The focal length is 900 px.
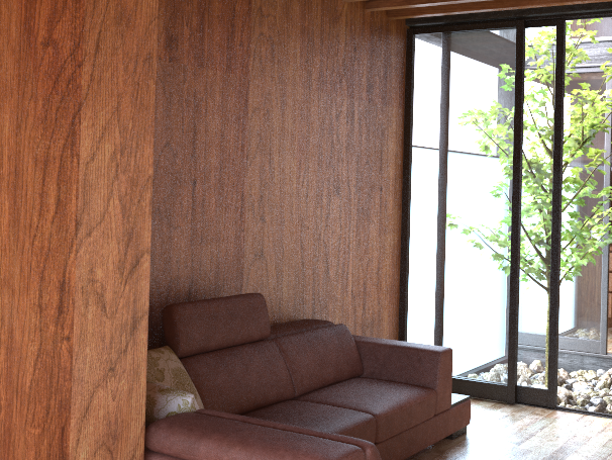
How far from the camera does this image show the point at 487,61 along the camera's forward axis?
5.37 metres

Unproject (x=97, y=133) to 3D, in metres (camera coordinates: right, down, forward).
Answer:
(-0.54, -0.25, 2.30)

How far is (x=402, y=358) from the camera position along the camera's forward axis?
4451mm

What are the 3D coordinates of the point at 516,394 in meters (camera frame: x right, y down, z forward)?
(1.24, 0.97, 5.35)

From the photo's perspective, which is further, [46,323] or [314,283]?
[314,283]

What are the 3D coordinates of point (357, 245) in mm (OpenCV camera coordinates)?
(297, 86, 5218)

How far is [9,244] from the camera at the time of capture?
6.86 feet

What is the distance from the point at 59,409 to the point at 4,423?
164mm

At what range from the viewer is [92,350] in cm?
233

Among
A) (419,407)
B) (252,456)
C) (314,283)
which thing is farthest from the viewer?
(314,283)

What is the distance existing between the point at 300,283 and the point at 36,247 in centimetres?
265

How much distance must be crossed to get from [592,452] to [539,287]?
1151 mm

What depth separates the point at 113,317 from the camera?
2.39 m

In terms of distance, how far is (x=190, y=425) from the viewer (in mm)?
2557

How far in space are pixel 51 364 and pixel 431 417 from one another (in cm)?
244

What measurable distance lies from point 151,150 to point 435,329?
346cm

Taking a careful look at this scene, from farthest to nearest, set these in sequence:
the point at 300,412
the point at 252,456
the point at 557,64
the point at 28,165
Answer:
the point at 557,64 > the point at 300,412 > the point at 252,456 > the point at 28,165

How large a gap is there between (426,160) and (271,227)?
5.03 ft

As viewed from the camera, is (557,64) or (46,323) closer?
(46,323)

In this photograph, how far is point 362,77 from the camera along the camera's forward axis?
5176 mm

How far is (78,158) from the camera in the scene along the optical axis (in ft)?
7.39

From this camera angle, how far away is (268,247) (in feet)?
14.6

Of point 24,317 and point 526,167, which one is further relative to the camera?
point 526,167
